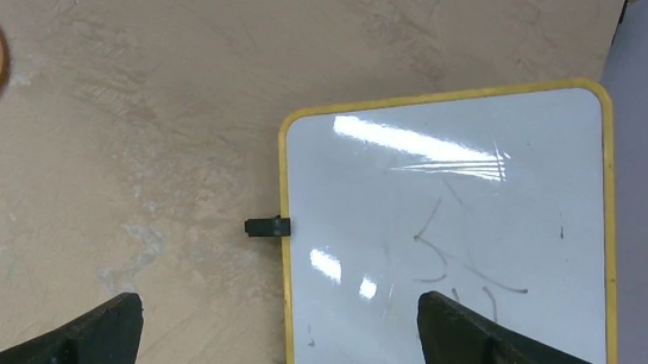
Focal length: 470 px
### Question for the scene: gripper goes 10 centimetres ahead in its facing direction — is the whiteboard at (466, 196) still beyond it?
Yes.

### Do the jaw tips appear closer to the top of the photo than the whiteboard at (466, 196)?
No.

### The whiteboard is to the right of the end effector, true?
Yes.

